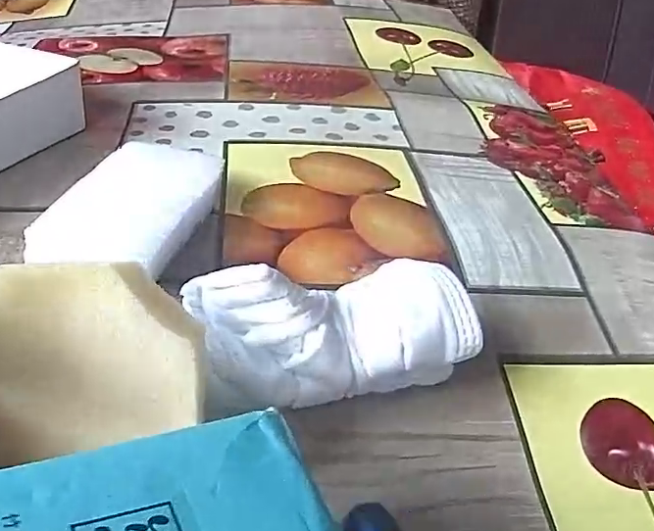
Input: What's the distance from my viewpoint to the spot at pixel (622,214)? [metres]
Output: ~0.306 m
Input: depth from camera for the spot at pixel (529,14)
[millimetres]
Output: ~713 mm
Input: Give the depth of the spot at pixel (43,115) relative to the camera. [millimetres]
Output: ~288 mm
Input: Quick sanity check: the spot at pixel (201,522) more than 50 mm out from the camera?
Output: yes
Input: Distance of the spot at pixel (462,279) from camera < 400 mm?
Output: yes
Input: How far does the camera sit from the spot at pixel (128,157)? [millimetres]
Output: ~261 mm
